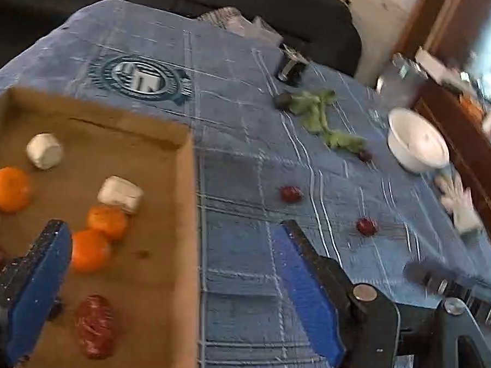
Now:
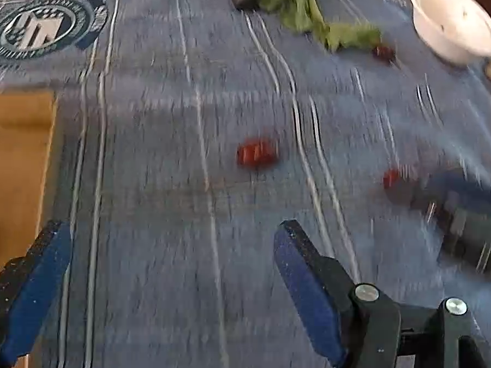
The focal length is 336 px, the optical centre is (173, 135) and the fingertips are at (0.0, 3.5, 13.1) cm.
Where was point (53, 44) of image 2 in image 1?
[156, 95]
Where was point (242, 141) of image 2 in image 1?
[283, 185]
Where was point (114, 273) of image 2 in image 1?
[215, 239]
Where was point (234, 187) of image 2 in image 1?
[277, 209]
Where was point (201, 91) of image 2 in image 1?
[262, 152]
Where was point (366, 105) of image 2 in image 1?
[350, 184]
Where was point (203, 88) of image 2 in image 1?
[262, 151]
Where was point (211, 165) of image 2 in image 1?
[265, 194]
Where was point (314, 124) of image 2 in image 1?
[321, 186]
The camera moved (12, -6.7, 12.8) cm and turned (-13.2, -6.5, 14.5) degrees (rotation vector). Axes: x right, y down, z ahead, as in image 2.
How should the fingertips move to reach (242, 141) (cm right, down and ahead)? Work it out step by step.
In image 1: (283, 185)
Lens distortion: too large to triangulate
Depth by eye ≈ 23.1 cm
Right of the camera = (x - centre x) * depth / focal length = (242 - 173) * 23.1 / 336 = 4.7 cm
Down from the camera = (y - centre y) * depth / focal length = (141 - 135) * 23.1 / 336 = 0.4 cm
From the fingertips = (right, down, depth) - fingertips = (4.7, 0.4, 23.1) - (0.0, 3.5, 13.1) = (4.7, -3.1, 10.0) cm
Between the fingers? no
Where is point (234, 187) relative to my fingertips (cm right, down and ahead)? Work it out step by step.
In image 1: (277, 209)
Lens distortion: too large to triangulate
Depth by eye ≈ 21.0 cm
Right of the camera = (x - centre x) * depth / focal length = (234 - 173) * 21.0 / 336 = 3.8 cm
Down from the camera = (y - centre y) * depth / focal length = (187 - 135) * 21.0 / 336 = 3.2 cm
From the fingertips = (right, down, depth) - fingertips = (3.8, 3.2, 21.0) - (0.0, 3.5, 13.1) = (3.8, -0.3, 7.9) cm
Between the fingers? no
